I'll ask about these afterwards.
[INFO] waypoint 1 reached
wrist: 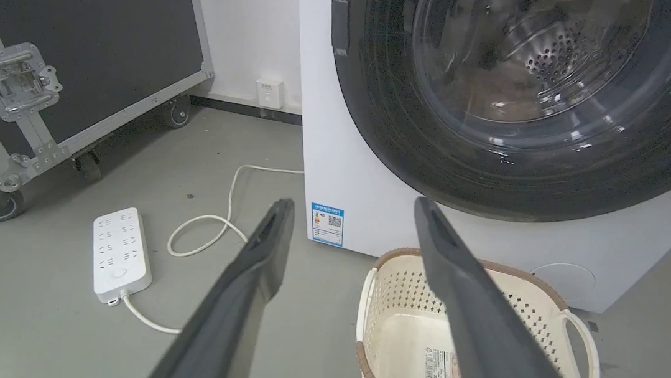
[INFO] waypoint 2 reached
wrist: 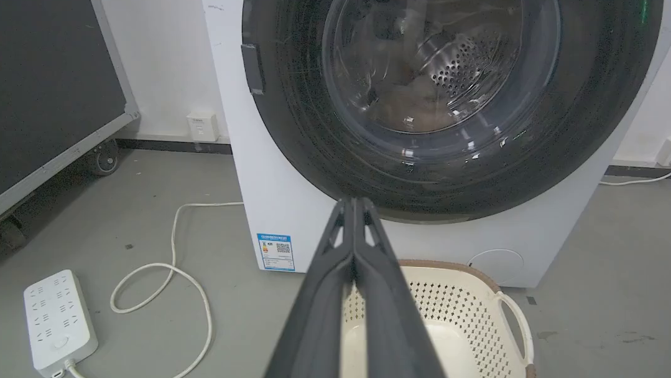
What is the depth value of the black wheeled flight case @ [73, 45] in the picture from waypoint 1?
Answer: 27.8 inches
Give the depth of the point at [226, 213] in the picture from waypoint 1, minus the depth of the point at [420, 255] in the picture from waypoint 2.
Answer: 7.9 inches
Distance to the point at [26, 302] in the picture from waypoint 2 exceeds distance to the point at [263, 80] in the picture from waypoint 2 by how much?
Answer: 9.6 inches
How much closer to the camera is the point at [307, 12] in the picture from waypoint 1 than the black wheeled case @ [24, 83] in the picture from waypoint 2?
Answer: 13.6 inches
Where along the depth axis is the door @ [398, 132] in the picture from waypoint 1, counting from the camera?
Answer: 17.0 inches
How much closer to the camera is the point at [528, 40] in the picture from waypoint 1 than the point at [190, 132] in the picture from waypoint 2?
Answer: 31.0 inches
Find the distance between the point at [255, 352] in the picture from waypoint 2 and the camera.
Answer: 22.7 inches
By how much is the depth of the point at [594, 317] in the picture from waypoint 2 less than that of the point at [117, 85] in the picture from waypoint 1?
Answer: 9.5 inches
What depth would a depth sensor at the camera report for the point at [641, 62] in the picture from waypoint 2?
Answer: 12.4 inches
